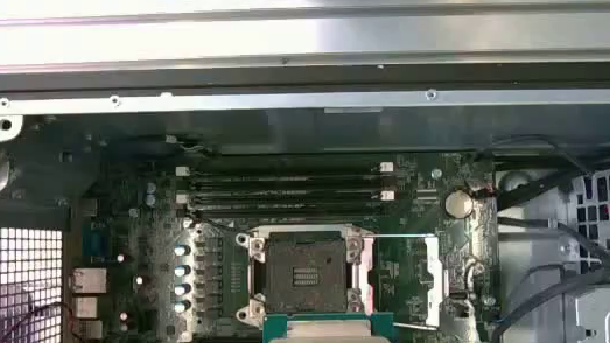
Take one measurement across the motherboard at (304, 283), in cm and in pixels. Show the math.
Real span ≈ 28.3 cm
Edges: (106, 286), (496, 282)
Span in pixels = √((496 − 106)² + (286 − 282)²) = 390 px
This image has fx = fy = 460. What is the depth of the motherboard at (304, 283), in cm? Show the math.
Distance from the camera = focal length × real span / span in pixels = 460 × 28.3 / 390 = 33.4 cm
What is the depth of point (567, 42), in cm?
37.2
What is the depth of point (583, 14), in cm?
37.3
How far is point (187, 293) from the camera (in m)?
0.34
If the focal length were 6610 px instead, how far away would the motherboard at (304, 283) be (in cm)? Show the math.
Distance from the camera = focal length × real span / span in pixels = 6610 × 28.3 / 390 = 479.6 cm
